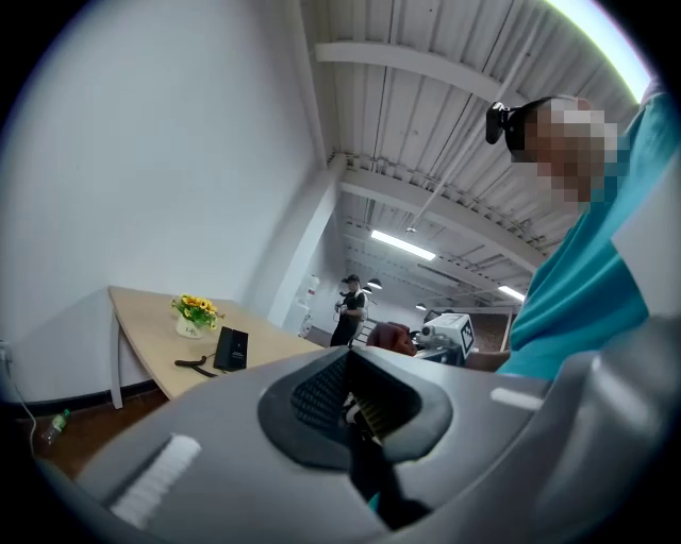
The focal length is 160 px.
the phone at [230, 349] depth (from camera) - 0.50 metres
the point at [221, 220] distance from viewpoint - 0.90 metres
the point at [457, 360] compared to the point at [458, 251], nearer - the point at [457, 360]
point-to-point distance the point at [375, 149]–the phone at [230, 349] - 2.36 metres
